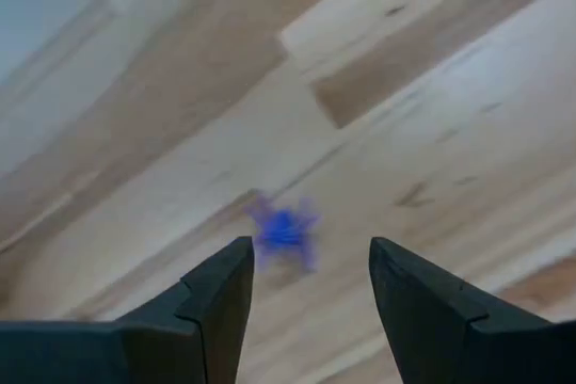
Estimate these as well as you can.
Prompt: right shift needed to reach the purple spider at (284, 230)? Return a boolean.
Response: false

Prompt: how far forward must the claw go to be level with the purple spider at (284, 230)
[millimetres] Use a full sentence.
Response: For the fingertips to be even with the purple spider at (284, 230), the arm must advance 36 millimetres.

